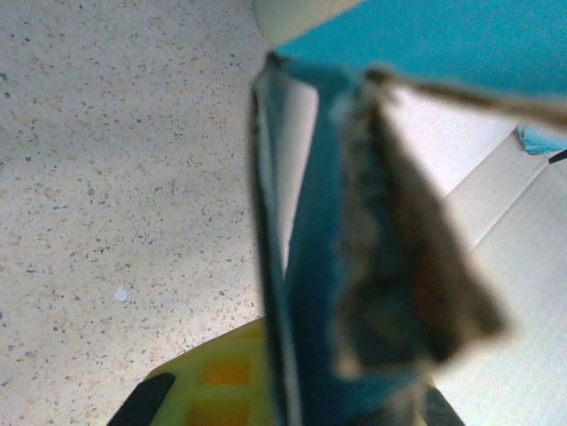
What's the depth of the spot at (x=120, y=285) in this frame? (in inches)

Approximately 9 inches.

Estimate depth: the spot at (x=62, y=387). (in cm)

Approximately 20 centimeters.

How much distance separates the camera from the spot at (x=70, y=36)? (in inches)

Approximately 9 inches.

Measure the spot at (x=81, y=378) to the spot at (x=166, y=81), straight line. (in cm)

Approximately 21 centimeters.

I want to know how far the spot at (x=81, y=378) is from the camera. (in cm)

Approximately 21 centimeters.

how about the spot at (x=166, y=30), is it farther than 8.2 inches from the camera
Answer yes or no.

Yes.

